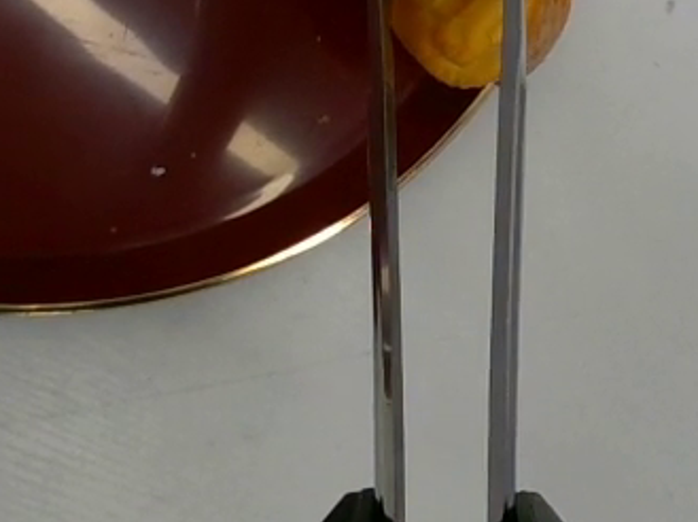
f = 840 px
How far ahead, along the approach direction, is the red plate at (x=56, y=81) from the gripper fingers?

0.114 metres from the fingertips.

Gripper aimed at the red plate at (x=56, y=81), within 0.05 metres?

No.

